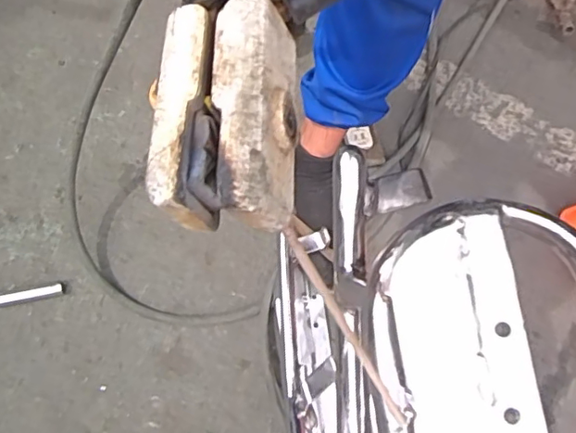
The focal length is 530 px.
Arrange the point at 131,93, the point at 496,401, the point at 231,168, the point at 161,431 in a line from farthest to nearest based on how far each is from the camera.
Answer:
the point at 131,93 > the point at 161,431 > the point at 496,401 > the point at 231,168

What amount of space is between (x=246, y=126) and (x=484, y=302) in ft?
0.703

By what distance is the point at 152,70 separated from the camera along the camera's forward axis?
0.875 metres

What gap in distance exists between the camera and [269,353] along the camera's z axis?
763mm

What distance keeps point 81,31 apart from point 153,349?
559mm

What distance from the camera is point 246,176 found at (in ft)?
0.404

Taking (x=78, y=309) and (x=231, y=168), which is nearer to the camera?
(x=231, y=168)

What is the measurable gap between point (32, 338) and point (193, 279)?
24.7cm

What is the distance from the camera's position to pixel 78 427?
0.704 meters

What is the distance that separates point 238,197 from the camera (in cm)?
12.3

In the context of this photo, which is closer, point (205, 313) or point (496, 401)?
point (496, 401)

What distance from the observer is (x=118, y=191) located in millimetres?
812

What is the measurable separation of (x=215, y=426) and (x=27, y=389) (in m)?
0.264

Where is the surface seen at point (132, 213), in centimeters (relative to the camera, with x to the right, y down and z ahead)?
(-24.8, -0.4, 81.5)

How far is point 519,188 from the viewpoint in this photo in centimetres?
97.3

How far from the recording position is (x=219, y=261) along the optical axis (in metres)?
0.828

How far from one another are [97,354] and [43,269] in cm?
15.0

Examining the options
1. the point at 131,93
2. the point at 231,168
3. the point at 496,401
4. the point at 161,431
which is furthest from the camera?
the point at 131,93

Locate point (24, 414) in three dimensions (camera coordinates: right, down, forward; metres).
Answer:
(-0.358, 0.269, 0.691)

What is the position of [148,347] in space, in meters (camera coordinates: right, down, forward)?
(-0.204, 0.188, 0.759)

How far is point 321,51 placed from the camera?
0.684m

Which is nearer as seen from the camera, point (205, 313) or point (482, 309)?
point (482, 309)

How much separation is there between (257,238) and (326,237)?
5.51 inches
